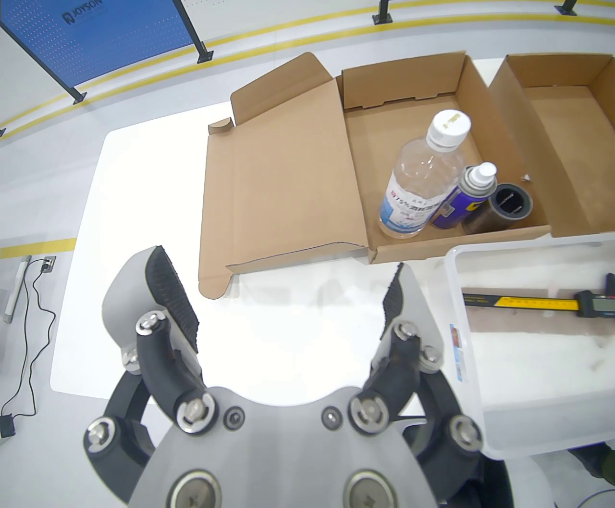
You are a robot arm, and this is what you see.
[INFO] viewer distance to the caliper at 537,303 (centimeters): 28
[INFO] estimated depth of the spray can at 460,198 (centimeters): 26
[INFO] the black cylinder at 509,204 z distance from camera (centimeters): 27
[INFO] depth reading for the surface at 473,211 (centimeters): 30
